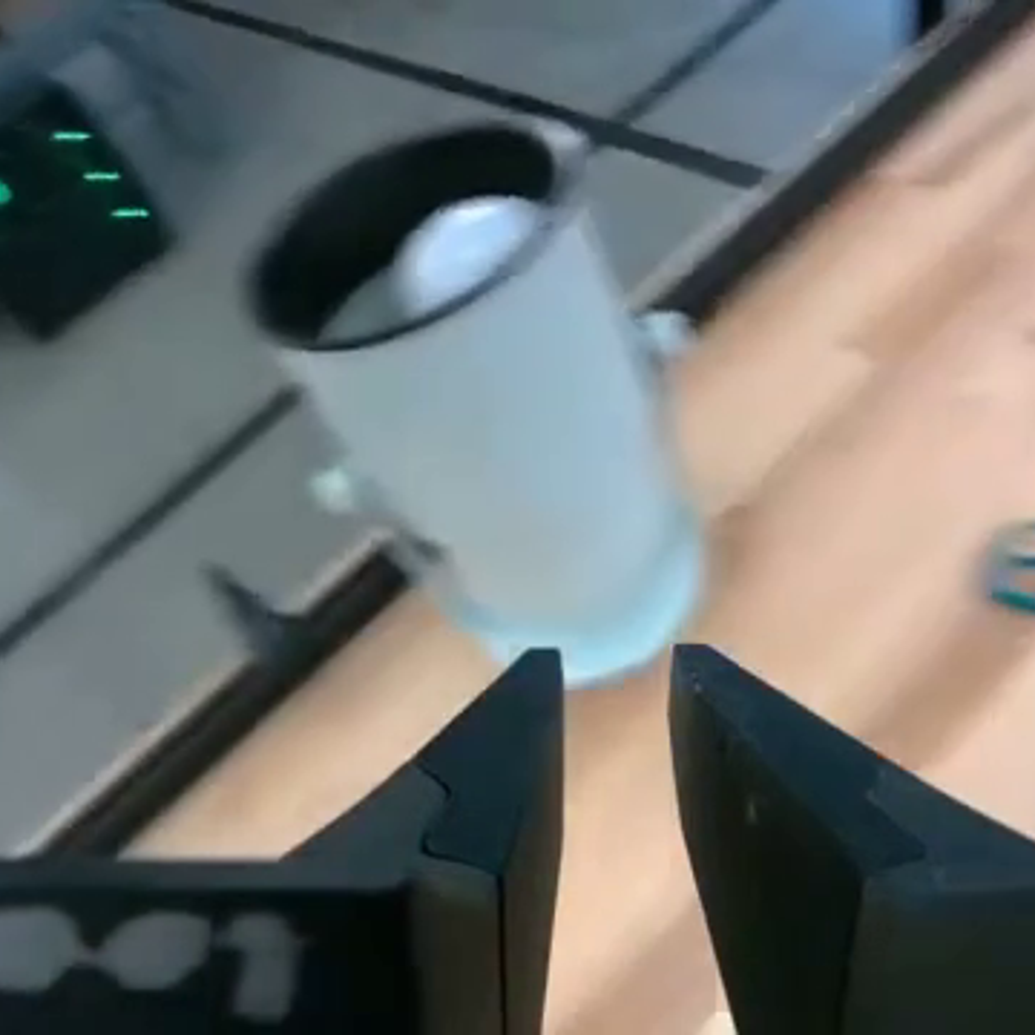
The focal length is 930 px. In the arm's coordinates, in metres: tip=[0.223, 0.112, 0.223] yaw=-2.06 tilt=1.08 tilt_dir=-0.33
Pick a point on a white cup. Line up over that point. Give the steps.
White cup: at (504, 432)
Where the gripper would land: below the picture
Gap right in the picture ≈ -0.047 m
Gap up in the picture ≈ 0.142 m
Picture right, in the arm's axes = (cos(yaw), sin(yaw)) = (cos(-2.06), sin(-2.06)) = (-0.470, -0.883)
Picture up, in the arm's axes = (-sin(yaw), cos(yaw)) = (0.883, -0.470)
Move = gap right × picture right + gap up × picture up = -0.047 × (-0.470, -0.883) + 0.142 × (0.883, -0.470) = (0.147, -0.025) m
New position = tip + move = (0.223, 0.112) + (0.147, -0.025) = (0.370, 0.087) m
Distance to move = √(0.147² + (-0.025)²) = 0.149 m
Lined up before moving (within 0.02 m)? 0.149 ≥ 0.02, so no
